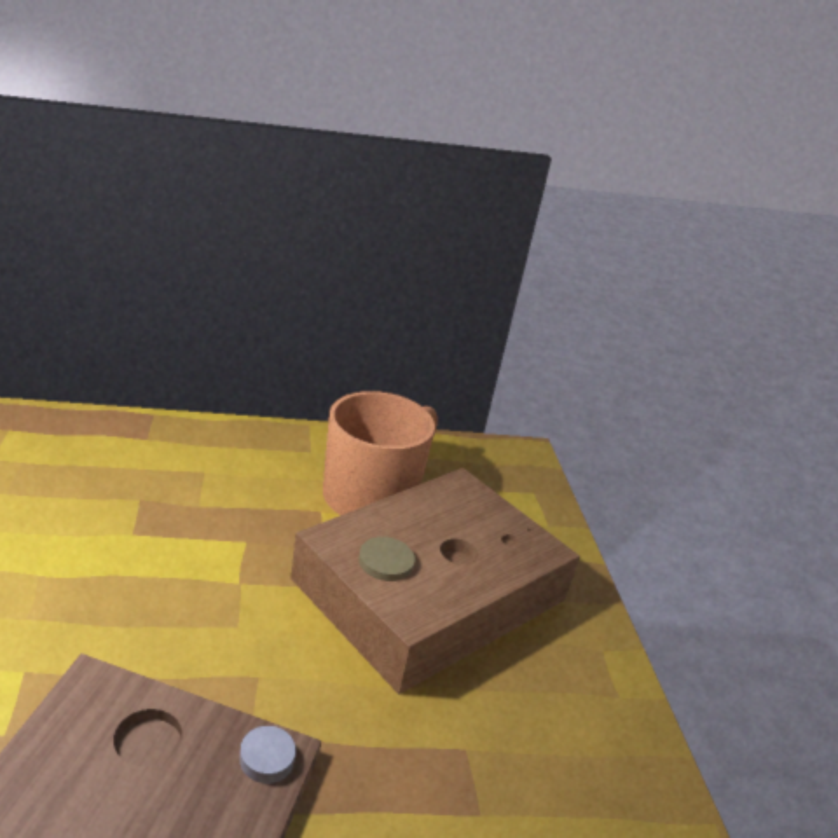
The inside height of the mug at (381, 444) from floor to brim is 8.4 cm.
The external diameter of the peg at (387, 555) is 4.3 cm.
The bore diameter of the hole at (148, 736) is 4.3 cm.
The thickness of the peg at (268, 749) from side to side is 3.5 cm.
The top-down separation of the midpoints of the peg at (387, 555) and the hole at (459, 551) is 6.4 cm.
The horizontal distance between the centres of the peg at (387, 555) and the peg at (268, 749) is 17.4 cm.
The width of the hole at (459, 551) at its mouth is 3.2 cm.
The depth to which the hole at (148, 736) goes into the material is 1.1 cm.
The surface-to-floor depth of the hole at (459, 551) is 1.4 cm.
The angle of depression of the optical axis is 31°.
